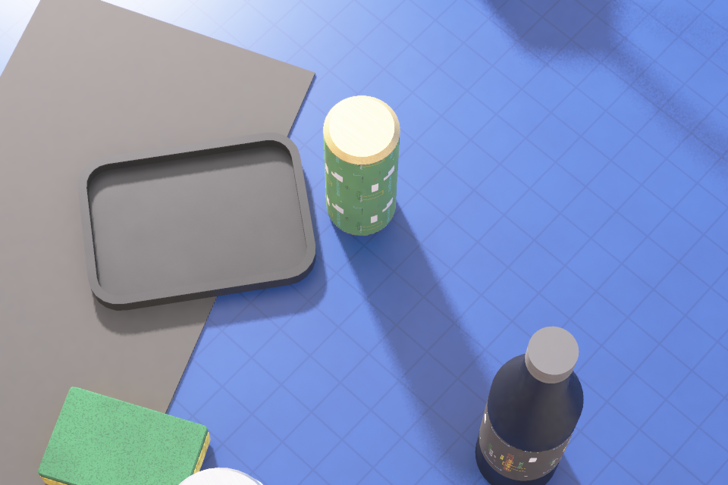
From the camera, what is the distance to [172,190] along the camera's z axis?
48.84 inches

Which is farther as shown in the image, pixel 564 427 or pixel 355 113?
pixel 355 113

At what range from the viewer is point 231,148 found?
124.8cm

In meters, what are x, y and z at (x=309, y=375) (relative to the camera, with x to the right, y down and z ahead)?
(-0.040, 0.097, 1.191)

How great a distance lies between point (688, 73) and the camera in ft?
4.23

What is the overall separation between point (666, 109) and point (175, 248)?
1.306ft

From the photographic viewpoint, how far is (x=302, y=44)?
1296 millimetres

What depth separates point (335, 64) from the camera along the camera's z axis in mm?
1289

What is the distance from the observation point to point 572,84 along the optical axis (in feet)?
4.21

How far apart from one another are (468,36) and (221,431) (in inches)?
14.78

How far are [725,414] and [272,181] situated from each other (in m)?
0.38

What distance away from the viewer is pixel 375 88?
1.28 m

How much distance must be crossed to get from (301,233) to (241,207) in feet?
0.17

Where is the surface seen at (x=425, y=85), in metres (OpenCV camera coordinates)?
(0.049, -0.124, 1.283)

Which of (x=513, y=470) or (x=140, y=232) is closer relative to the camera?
(x=513, y=470)

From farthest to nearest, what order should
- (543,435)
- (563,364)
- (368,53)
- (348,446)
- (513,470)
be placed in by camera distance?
(368,53)
(348,446)
(513,470)
(543,435)
(563,364)

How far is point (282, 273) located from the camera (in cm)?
120.3
